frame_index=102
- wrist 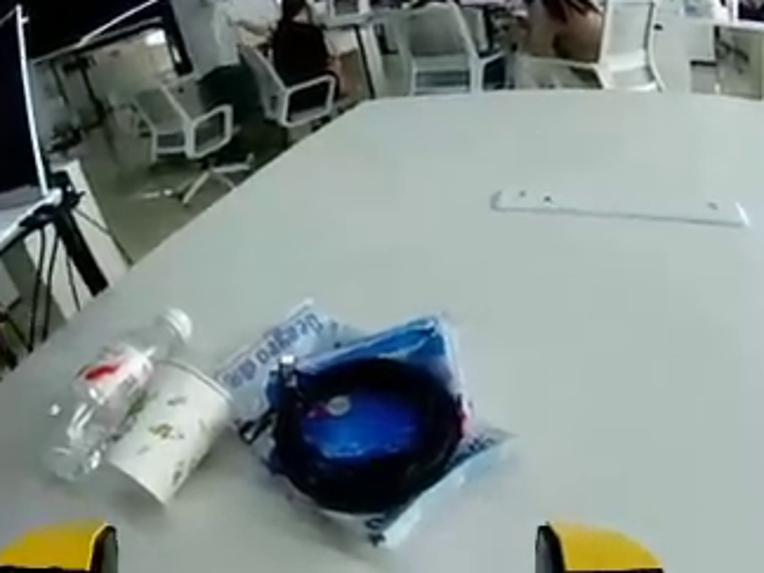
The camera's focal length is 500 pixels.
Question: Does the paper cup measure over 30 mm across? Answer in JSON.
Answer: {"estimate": true}

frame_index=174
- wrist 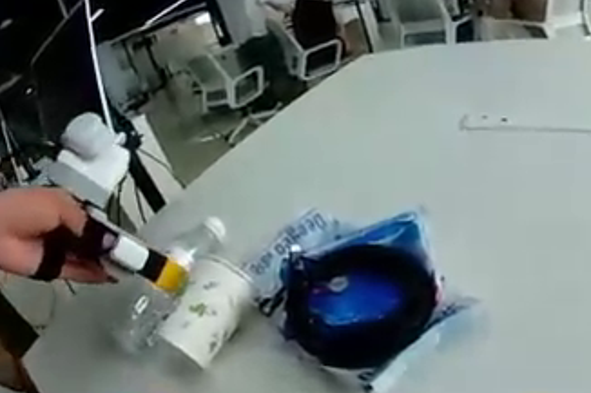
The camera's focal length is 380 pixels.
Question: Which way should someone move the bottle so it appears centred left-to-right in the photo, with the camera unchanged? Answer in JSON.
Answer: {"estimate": "right"}

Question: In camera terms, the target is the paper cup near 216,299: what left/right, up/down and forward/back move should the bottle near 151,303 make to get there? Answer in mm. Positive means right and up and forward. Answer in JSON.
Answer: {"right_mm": 88, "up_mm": 15, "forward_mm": -51}

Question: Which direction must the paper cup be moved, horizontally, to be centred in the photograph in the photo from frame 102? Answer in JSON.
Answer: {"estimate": "right"}

